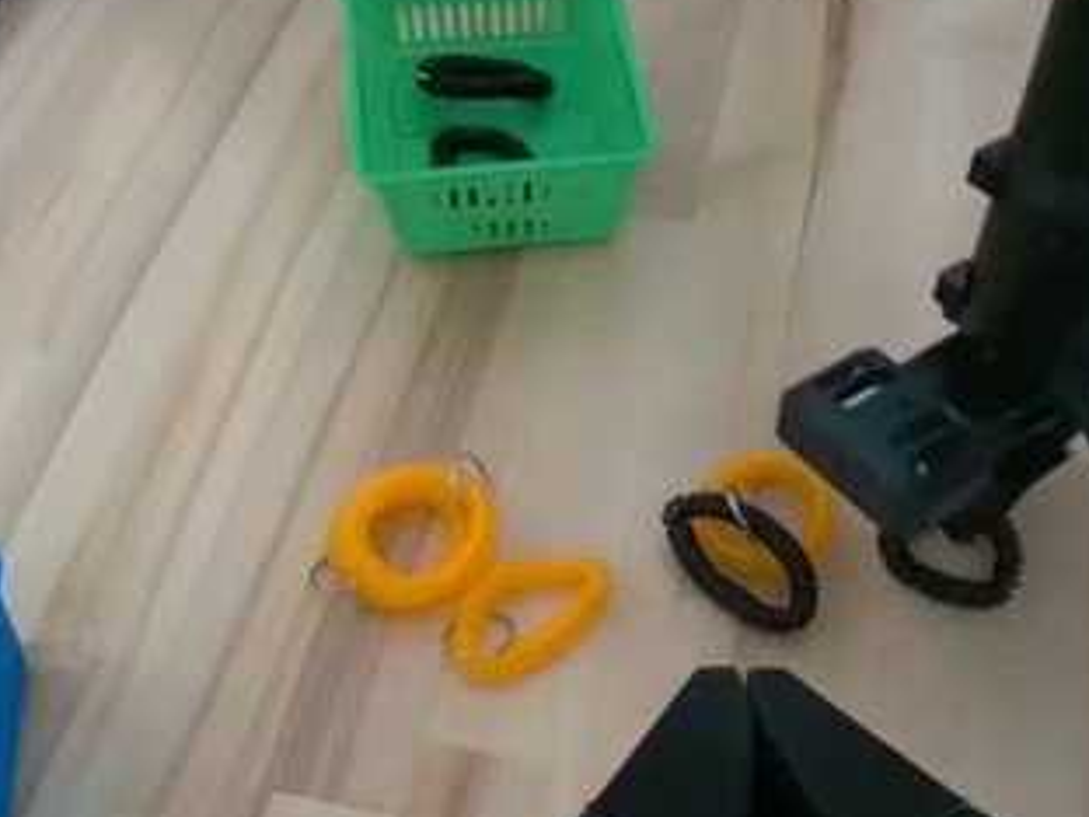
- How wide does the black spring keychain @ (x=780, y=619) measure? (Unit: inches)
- 1.4 inches.
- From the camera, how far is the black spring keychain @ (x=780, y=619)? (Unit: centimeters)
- 38.8 centimeters.
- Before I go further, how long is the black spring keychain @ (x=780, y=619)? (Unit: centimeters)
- 6.3 centimeters.
